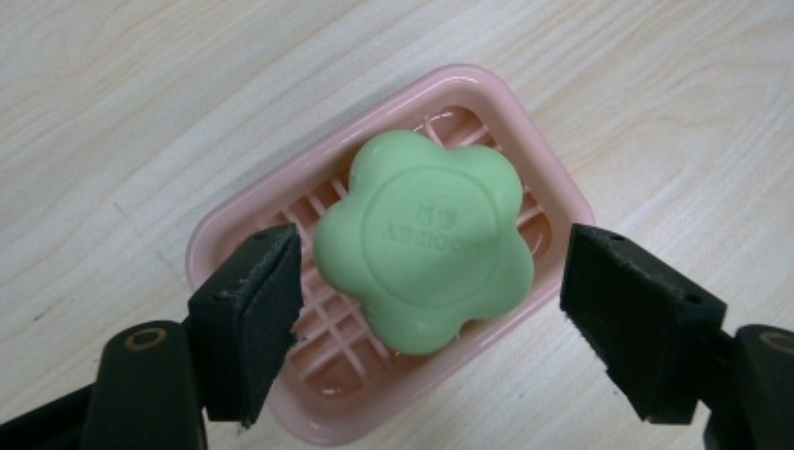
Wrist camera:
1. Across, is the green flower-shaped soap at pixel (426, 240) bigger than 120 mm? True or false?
False
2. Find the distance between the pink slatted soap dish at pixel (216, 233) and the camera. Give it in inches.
Around 5 in
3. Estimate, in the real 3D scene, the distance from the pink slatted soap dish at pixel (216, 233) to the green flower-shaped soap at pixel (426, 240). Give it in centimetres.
Around 7 cm
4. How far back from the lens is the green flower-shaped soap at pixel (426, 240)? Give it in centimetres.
Around 11 cm
